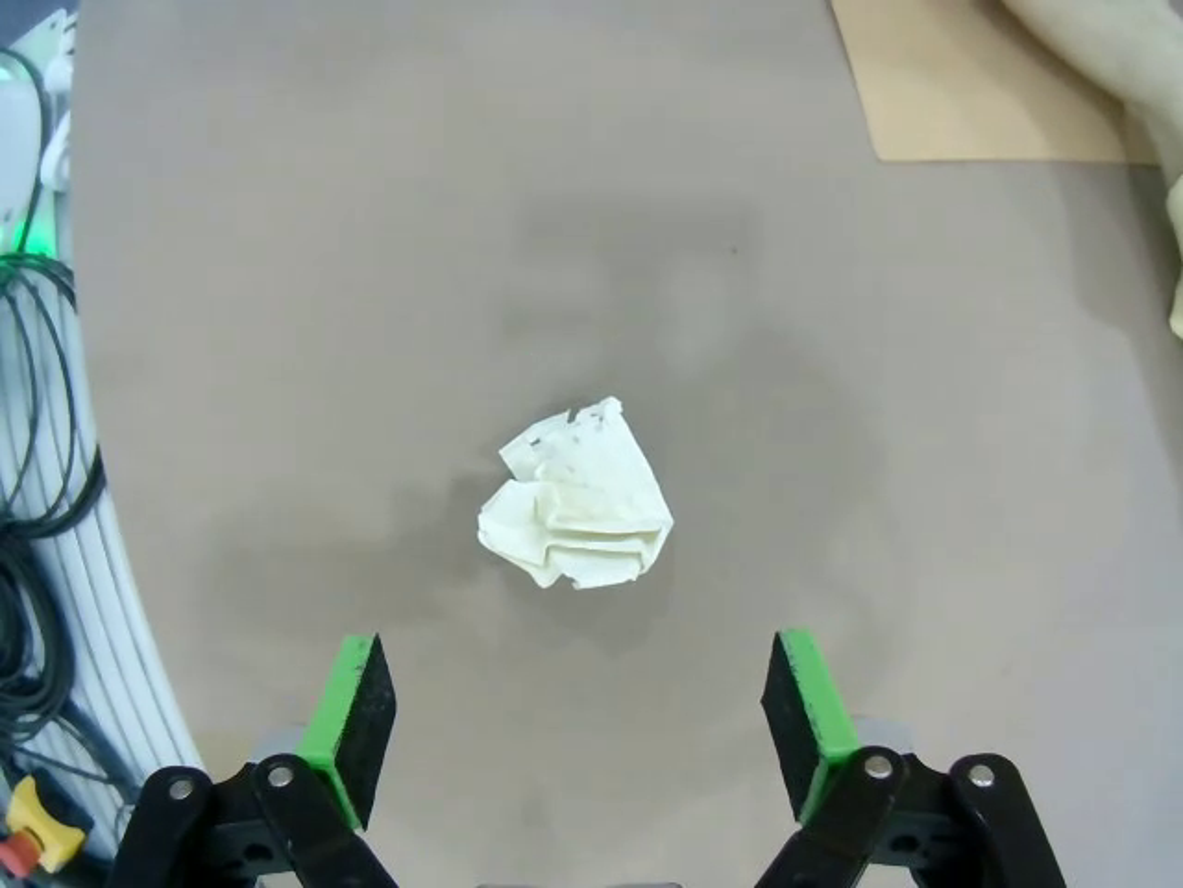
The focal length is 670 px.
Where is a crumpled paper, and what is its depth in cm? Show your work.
Pixel: (577, 496)
Edge pixels: (484, 546), (651, 471)
Span in the image = √((651 - 484)² + (546 - 471)²) = 183 px
True span ≈ 6.0 cm
Distance = focal length · true span / span in the image = 670 · 6.0 / 183 = 22.0 cm
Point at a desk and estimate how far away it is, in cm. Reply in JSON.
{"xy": [925, 463], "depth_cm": 22.9}
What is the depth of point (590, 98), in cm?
21.3
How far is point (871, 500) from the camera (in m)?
0.231
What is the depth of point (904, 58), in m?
0.204
